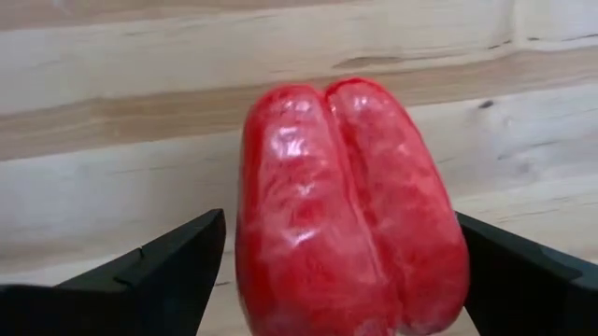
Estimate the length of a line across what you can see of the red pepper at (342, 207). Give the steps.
Real span ≈ 5.6 cm
Edges: (239, 207), (450, 207)
Span in pixels = 450 − 239 = 211 px
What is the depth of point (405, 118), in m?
0.089
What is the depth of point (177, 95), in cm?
11.6
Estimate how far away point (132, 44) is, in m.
0.111
